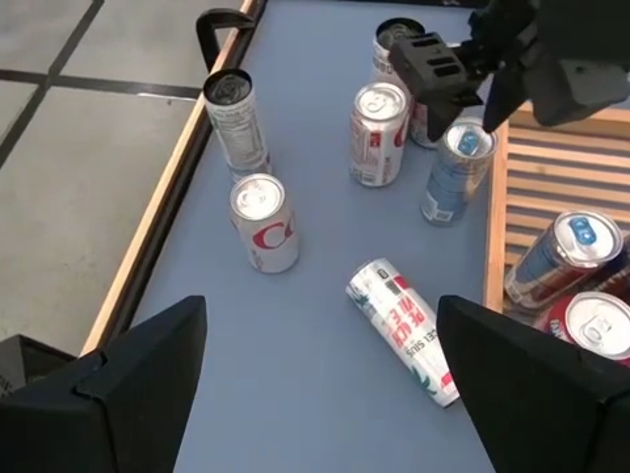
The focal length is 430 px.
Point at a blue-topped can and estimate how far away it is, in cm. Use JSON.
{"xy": [466, 143], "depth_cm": 42.0}
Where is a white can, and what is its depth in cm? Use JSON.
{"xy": [261, 212], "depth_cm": 42.1}
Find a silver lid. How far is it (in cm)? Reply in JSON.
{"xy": [603, 322], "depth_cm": 33.8}
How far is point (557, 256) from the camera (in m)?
0.365
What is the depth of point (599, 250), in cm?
35.3
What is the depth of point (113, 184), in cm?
160.4
